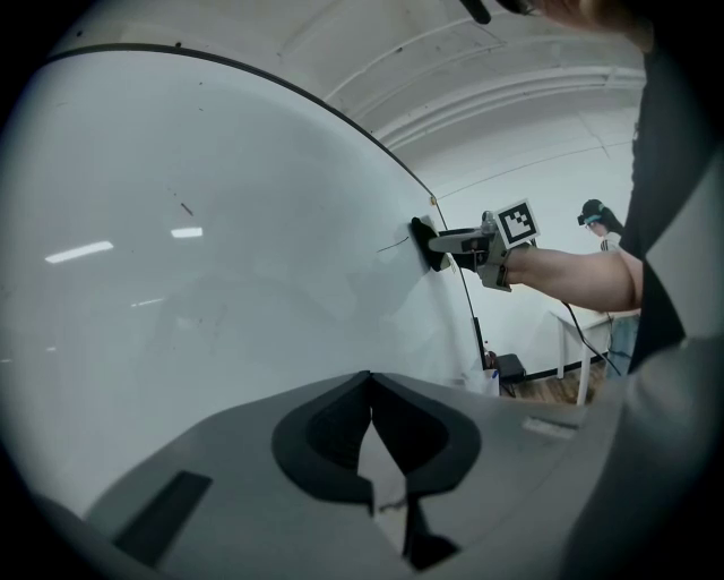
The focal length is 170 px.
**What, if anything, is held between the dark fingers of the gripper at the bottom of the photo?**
There is no object visible between the dark fingers of the gripper at the bottom.

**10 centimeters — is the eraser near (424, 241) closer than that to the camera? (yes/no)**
no

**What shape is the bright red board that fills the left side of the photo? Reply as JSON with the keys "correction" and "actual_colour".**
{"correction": "The board on the left is not bright red.", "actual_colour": "white"}

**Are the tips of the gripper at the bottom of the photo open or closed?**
The gripper is closed, with its tips together.

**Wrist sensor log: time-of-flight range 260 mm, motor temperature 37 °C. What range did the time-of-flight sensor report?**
The time-of-flight sensor reported a range of 260 mm.

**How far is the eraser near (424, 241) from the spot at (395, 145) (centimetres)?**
Close to 186.5 centimeters.

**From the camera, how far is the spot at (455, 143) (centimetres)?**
Its depth is about 148.1 centimeters.

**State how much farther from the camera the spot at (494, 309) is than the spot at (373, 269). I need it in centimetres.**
Roughly 127.1 centimeters.

